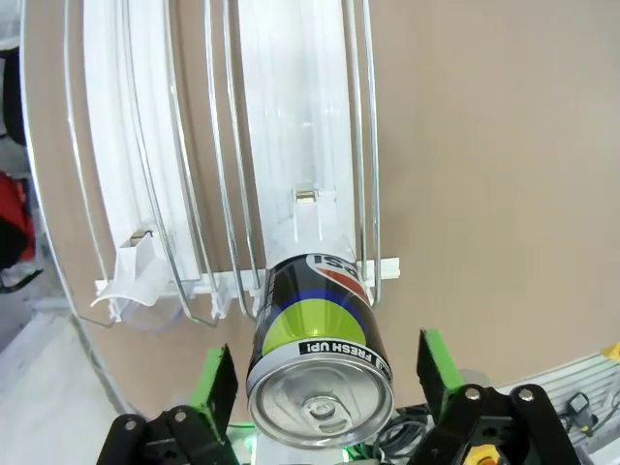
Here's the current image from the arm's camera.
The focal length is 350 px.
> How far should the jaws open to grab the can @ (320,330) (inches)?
2.0 inches.
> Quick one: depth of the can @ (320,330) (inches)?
4.9 inches.
